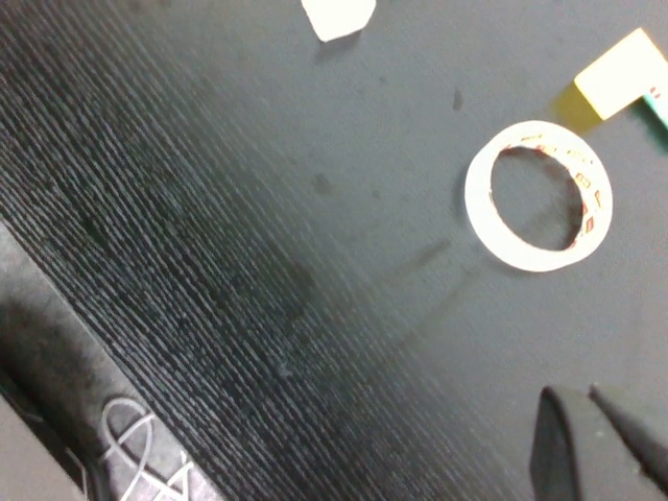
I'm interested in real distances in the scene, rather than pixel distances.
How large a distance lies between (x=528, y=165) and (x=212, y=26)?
0.225 meters

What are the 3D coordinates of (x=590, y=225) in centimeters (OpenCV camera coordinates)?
(17.3, -2.1, 41.6)

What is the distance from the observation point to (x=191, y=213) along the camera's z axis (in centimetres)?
36.8

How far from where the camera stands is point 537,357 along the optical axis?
1.316 feet

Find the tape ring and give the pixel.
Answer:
(540, 195)

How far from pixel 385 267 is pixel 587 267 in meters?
0.141

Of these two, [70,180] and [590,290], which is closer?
[70,180]

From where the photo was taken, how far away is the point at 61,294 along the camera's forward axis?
34.3cm

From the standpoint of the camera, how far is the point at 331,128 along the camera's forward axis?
39.9cm

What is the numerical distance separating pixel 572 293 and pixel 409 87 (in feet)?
0.568

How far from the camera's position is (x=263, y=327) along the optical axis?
0.364 meters

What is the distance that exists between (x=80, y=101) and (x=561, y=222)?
0.311 m

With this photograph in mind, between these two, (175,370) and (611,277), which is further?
(611,277)

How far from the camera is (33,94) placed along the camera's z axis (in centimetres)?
35.9

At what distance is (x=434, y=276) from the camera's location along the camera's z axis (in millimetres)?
396

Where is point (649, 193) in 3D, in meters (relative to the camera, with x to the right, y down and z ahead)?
(0.228, -0.046, 0.448)

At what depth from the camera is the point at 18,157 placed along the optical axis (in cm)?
35.1
